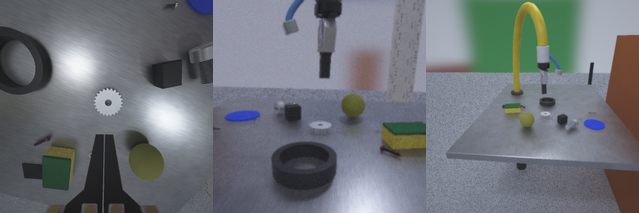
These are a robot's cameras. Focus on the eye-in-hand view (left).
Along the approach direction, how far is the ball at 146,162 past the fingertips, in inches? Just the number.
2.4
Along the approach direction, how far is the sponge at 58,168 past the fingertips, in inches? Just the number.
3.3
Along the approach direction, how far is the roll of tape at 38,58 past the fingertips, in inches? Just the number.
4.0
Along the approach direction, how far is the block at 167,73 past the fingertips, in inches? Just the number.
3.4
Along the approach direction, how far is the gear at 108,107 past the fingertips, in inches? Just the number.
4.3
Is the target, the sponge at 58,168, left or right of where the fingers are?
left
